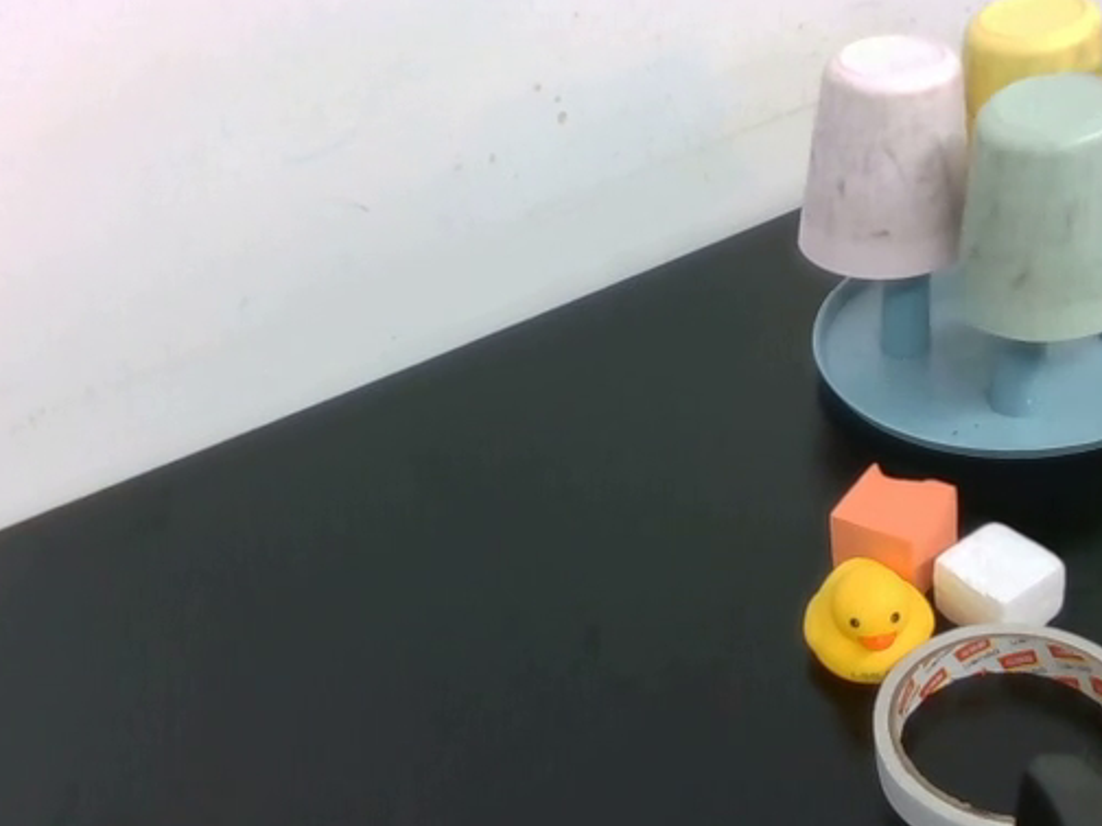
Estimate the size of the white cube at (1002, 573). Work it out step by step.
Actual span ≈ 4.7 cm
Opposite edges: (934, 573), (1063, 573)
Span in the image = 1063 - 934 = 129 px
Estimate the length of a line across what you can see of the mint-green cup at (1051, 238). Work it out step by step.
Actual span ≈ 10.3 cm
Opposite edges: (1040, 77), (1059, 338)
Span in the image = √((1059 - 1040)² + (338 - 77)²) = 262 px
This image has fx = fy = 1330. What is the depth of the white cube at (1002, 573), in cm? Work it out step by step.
Depth = focal length · actual span / span in the image = 1330 · 4.7 / 129 = 48.5 cm
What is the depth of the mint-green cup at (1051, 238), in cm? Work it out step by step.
Depth = focal length · actual span / span in the image = 1330 · 10.3 / 262 = 52.3 cm
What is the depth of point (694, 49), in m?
0.741
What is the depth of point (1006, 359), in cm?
60.6
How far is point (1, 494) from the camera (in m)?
0.678
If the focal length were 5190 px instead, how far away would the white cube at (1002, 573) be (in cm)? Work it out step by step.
Depth = focal length · actual span / span in the image = 5190 · 4.7 / 129 = 189.1 cm
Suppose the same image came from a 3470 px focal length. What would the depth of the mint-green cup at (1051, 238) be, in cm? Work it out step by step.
Depth = focal length · actual span / span in the image = 3470 · 10.3 / 262 = 136.4 cm
